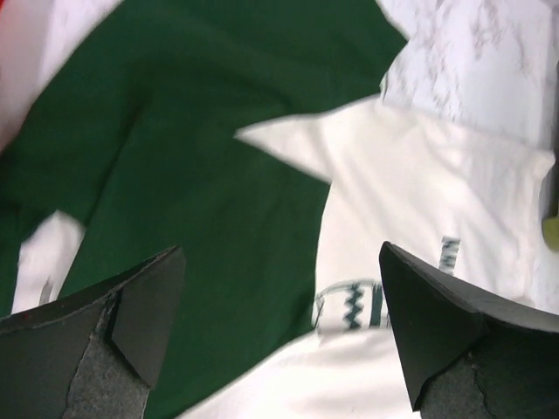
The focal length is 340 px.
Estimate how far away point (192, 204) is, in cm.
28.0
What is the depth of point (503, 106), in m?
0.474
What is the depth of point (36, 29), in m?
0.233
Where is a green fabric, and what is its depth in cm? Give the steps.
Pixel: (125, 146)
Endpoints: (22, 130), (319, 229)
Apparent span = √((319 − 22)² + (229 − 130)²) = 313 px
Real span ≈ 24.8 cm
Depth = focal length × real span / apparent span = 340 × 24.8 / 313 = 26.9 cm
